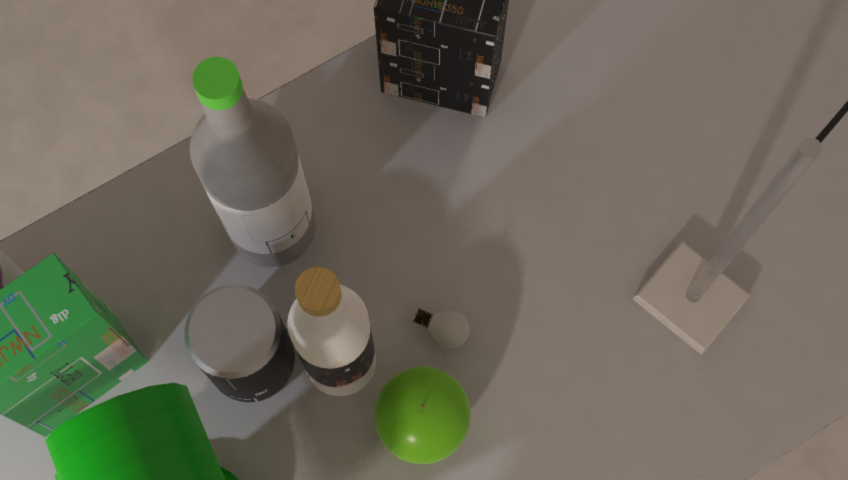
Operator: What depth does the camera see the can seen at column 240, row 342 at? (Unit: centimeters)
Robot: Around 92.4 centimetres.
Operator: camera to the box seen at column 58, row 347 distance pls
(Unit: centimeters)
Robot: Around 87.5 centimetres.
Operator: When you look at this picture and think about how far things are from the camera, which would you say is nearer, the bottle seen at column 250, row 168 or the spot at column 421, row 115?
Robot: The bottle seen at column 250, row 168.
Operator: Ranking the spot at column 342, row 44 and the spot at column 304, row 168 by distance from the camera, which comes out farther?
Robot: The spot at column 342, row 44.
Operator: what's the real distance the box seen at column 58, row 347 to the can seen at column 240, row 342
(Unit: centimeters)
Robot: Around 13.3 centimetres.
